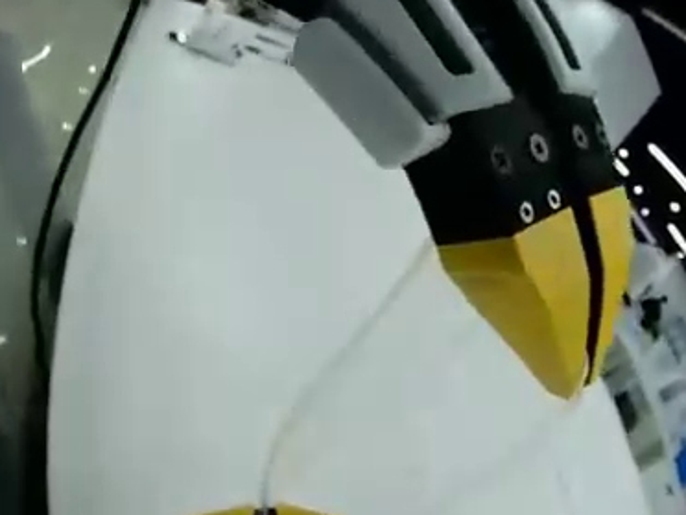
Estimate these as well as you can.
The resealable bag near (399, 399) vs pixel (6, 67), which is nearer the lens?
Pixel (6, 67)
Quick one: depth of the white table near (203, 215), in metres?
0.344 m
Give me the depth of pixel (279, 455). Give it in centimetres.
22.7 cm
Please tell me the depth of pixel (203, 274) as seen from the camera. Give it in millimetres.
295 mm
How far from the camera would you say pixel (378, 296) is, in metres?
0.424 m
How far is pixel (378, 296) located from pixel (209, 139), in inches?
10.8 in
